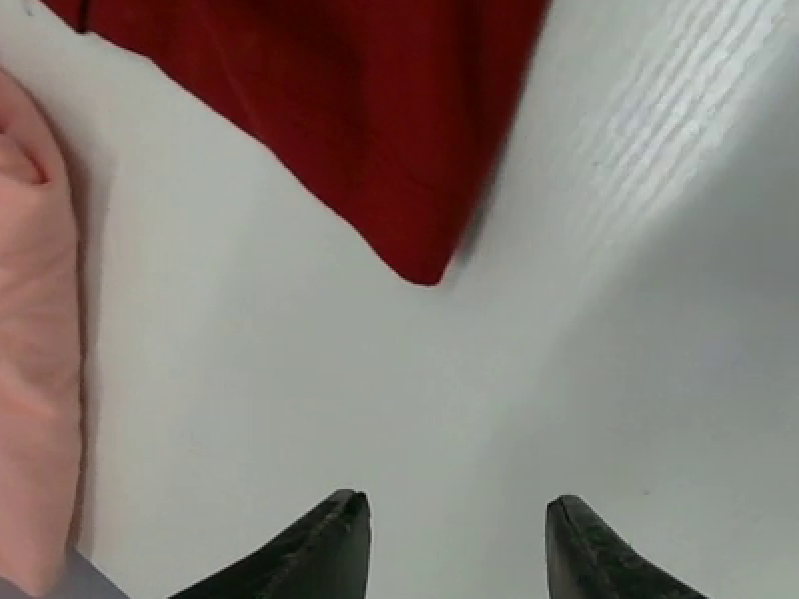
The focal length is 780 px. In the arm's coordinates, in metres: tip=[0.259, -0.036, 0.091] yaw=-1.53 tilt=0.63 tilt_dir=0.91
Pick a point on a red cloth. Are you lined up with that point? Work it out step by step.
Red cloth: pixel (366, 44)
Where the gripper would land if lowered vertically: (587, 362)
Offset right in the image ~ -0.055 m
Offset up in the image ~ 0.074 m
Image right, in the arm's axes = (cos(yaw), sin(yaw)) = (cos(-1.53), sin(-1.53)) = (0.041, -0.999)
Image up, in the arm's axes = (-sin(yaw), cos(yaw)) = (0.999, 0.041)
Move = offset right * image right + offset up * image up = -0.055 * (0.041, -0.999) + 0.074 * (0.999, 0.041) = (0.072, 0.058) m
New position = tip + move = (0.259, -0.036) + (0.072, 0.058) = (0.331, 0.022) m
Distance to move = sqrt(0.072**2 + 0.058**2) = 0.092 m
Lined up (within 0.02 m)? 0.092 >= 0.02, so no
